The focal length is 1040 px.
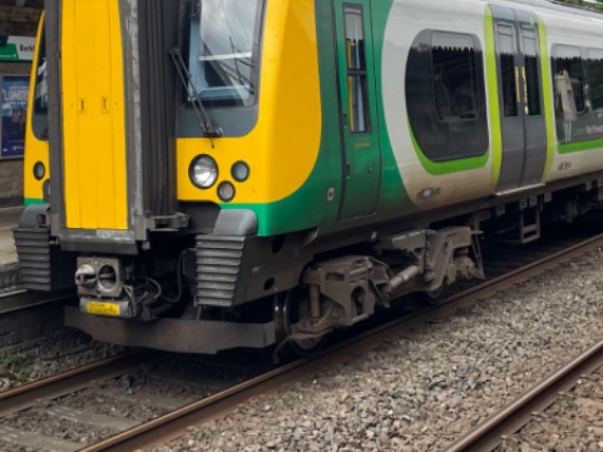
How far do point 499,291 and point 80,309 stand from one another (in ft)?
15.5

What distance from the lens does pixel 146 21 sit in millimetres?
6912

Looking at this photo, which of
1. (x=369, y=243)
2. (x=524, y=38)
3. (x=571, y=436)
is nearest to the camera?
(x=571, y=436)

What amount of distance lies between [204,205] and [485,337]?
10.0ft

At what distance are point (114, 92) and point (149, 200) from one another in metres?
0.78

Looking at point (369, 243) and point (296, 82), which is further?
point (369, 243)

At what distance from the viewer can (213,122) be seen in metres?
7.00

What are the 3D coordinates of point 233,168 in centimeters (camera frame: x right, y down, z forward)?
(-45, -39, 692)

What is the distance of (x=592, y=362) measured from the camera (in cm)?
825

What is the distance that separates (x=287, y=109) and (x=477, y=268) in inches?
149

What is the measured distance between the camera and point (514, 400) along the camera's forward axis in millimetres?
7344

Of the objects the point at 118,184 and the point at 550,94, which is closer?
the point at 118,184

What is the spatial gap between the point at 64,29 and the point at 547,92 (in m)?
5.82

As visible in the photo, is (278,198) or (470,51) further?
(470,51)

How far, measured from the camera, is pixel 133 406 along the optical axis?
7.39 m

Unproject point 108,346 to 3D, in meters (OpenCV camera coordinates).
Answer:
(-1.62, 1.00, 8.82)

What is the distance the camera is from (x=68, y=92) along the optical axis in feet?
23.8

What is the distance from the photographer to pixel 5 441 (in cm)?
669

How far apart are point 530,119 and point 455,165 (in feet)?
6.54

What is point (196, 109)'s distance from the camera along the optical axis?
7081mm

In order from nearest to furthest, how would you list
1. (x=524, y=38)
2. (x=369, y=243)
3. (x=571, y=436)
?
(x=571, y=436), (x=369, y=243), (x=524, y=38)

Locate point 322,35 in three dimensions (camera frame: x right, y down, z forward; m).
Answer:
(0.15, -1.33, 7.18)

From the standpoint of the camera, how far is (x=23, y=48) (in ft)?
41.5
